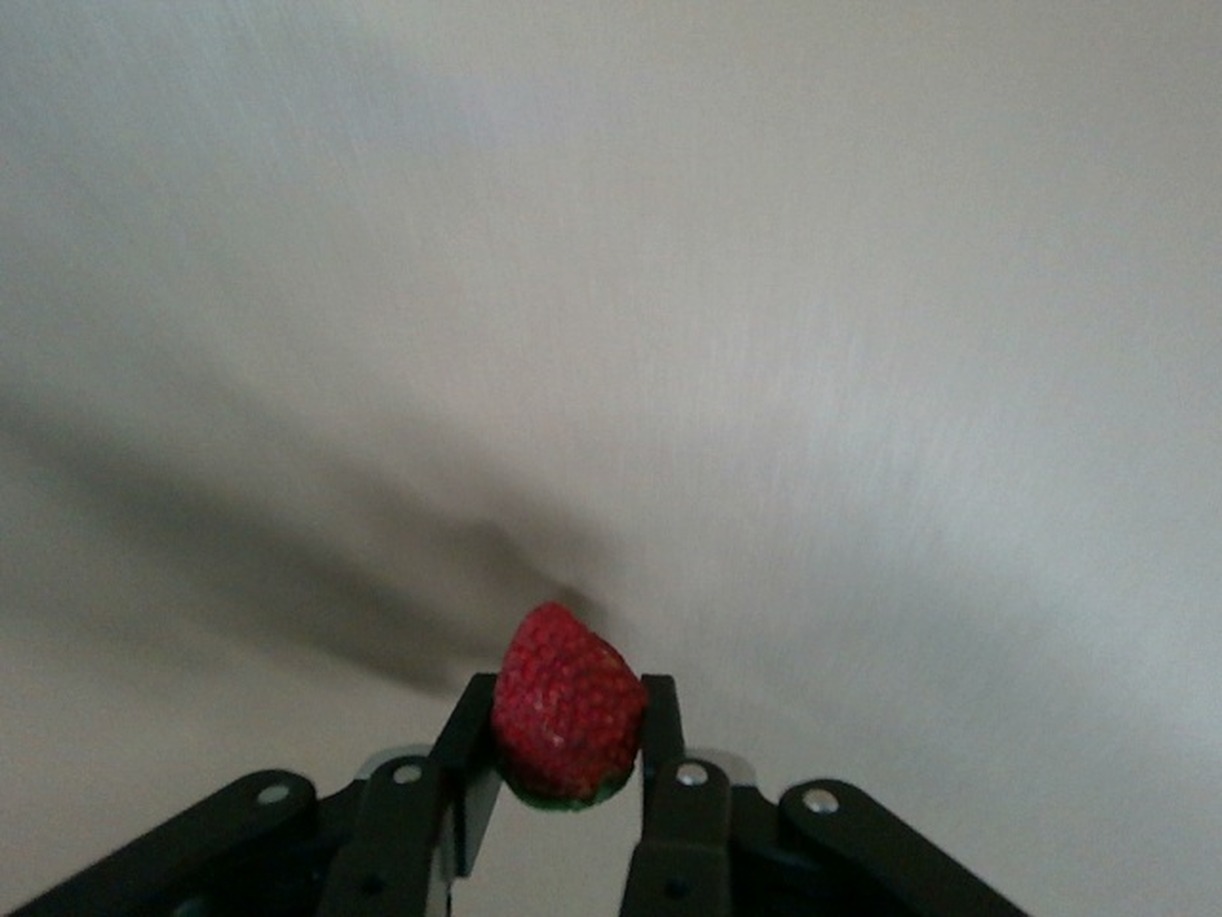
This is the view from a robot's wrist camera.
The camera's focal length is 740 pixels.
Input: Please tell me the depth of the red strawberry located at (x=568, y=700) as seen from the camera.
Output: approx. 13.3 centimeters
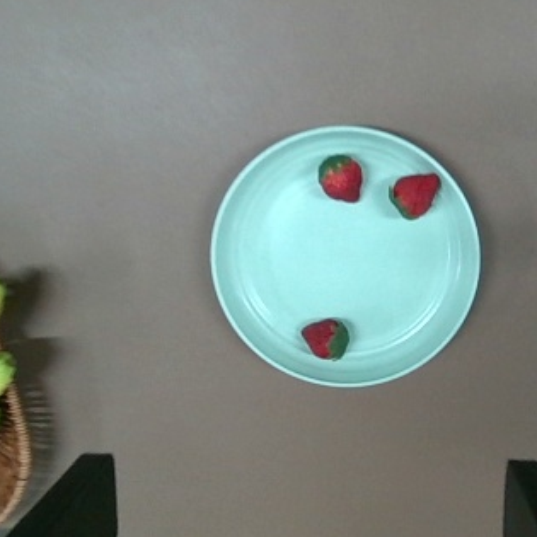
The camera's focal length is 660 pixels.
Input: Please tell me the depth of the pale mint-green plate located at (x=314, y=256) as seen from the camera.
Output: approx. 51.0 centimeters
